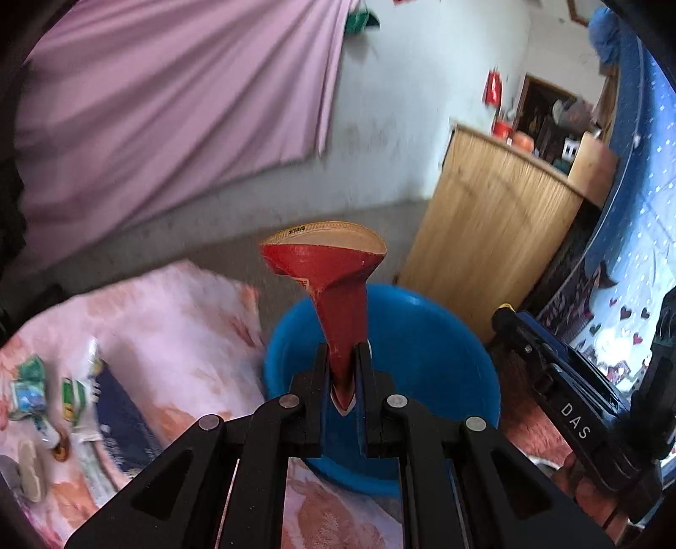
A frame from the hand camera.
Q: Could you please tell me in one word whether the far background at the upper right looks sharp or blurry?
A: Blurry
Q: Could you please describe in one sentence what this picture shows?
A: A black gripper holds a flattened red carton over a blue basin in a room with a pink floral cloth, assorted packets and a wooden cabinet.
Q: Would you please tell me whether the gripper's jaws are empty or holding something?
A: The gripper's jaws are holding something.
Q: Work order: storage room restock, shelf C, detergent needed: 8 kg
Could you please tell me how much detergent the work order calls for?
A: 8 kg of detergent
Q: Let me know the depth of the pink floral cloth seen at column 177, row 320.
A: 206 mm
